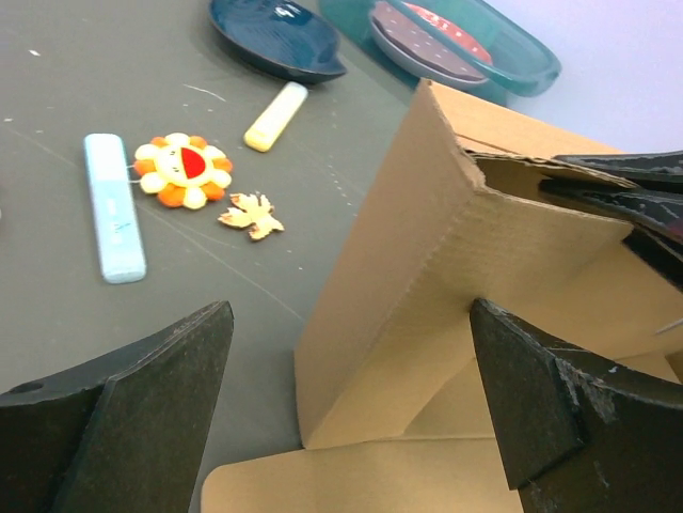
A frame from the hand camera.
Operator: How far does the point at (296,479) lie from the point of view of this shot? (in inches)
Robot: Roughly 8.5 inches from the viewpoint.
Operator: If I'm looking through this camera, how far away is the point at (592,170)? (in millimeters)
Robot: The depth is 127 millimeters.
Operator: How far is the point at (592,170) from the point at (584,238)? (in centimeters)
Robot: The distance is about 2.1 centimeters.
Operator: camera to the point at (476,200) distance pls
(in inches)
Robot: Roughly 4.2 inches from the viewpoint.
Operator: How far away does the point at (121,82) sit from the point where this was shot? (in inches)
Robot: 14.1 inches.
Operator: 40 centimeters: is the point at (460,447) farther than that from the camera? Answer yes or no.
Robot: No
